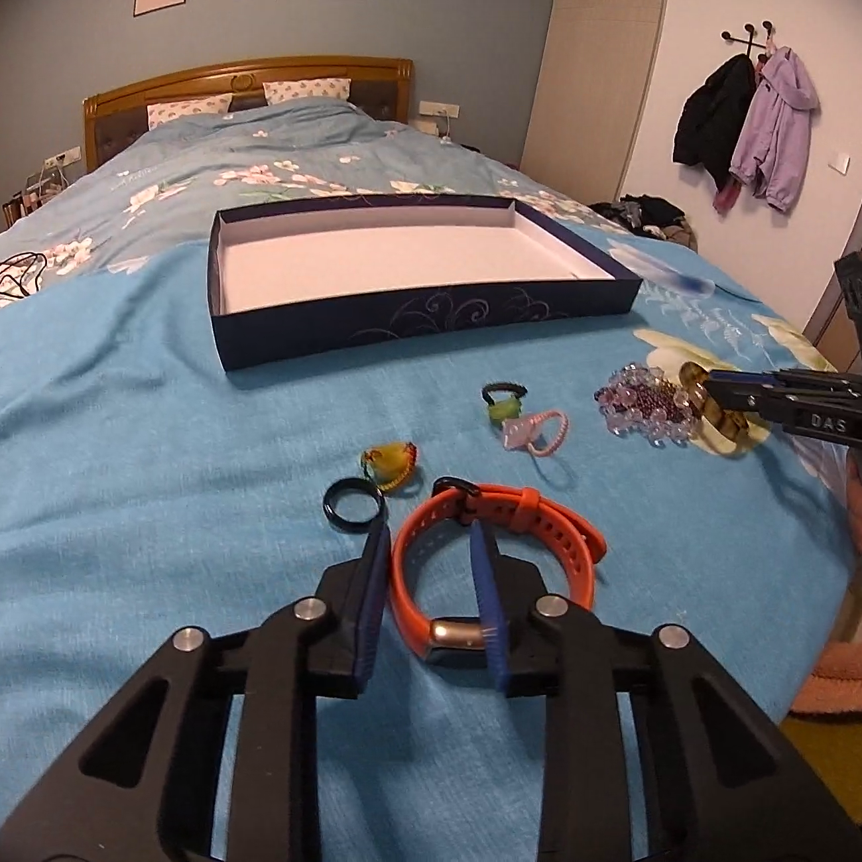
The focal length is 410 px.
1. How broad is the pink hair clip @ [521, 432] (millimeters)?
20 millimeters
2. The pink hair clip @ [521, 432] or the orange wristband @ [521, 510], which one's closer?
The orange wristband
